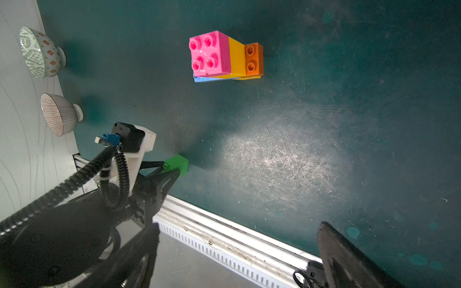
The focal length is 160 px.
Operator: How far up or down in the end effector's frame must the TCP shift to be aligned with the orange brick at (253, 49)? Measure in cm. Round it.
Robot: 9 centimeters up
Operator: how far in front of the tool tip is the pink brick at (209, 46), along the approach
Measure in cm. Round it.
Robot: 10 centimeters
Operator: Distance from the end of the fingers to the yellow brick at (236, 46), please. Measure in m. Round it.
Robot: 0.16 meters
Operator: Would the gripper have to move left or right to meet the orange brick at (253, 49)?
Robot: right
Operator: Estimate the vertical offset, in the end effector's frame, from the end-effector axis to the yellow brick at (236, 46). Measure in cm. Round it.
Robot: 10 centimeters up
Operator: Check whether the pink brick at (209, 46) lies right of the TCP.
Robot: no
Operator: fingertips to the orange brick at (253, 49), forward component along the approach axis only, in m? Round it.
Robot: 0.14 meters
